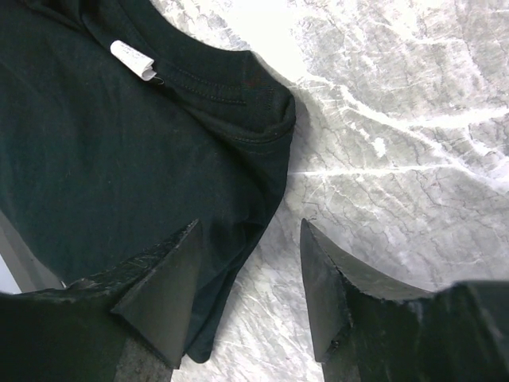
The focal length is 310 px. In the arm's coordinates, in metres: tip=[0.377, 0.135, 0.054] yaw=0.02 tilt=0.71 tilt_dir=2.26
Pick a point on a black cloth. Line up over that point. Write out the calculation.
Black cloth: pixel (115, 158)
Spot straight below the gripper: (272, 210)
Gap right in the image ≈ -0.118 m
Gap up in the image ≈ 0.016 m
Image right, in the arm's axes = (cos(yaw), sin(yaw)) = (cos(0.02), sin(0.02)) = (1.000, 0.020)
Image up, in the arm's axes = (-sin(yaw), cos(yaw)) = (-0.020, 1.000)
Move = gap right · image right + gap up · image up = -0.118 · (1.000, 0.020) + 0.016 · (-0.020, 1.000) = (-0.118, 0.014) m
Goal = tip + move = (0.377, 0.135) + (-0.118, 0.014) = (0.259, 0.149) m
Distance to move = √((-0.118)² + 0.014²) = 0.119 m
Lined up before moving (within 0.02 m)? 0.119 ≥ 0.02, so no
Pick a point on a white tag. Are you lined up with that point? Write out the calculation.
White tag: pixel (135, 60)
Spot straight below the gripper: (272, 210)
Gap right in the image ≈ -0.086 m
Gap up in the image ≈ 0.079 m
Image right, in the arm's axes = (cos(yaw), sin(yaw)) = (cos(0.02), sin(0.02)) = (1.000, 0.020)
Image up, in the arm's axes = (-sin(yaw), cos(yaw)) = (-0.020, 1.000)
Move = gap right · image right + gap up · image up = -0.086 · (1.000, 0.020) + 0.079 · (-0.020, 1.000) = (-0.088, 0.077) m
Goal = tip + move = (0.377, 0.135) + (-0.088, 0.077) = (0.289, 0.212) m
Distance to move = √((-0.088)² + 0.077²) = 0.117 m
Lined up (within 0.02 m)? 0.117 ≥ 0.02, so no
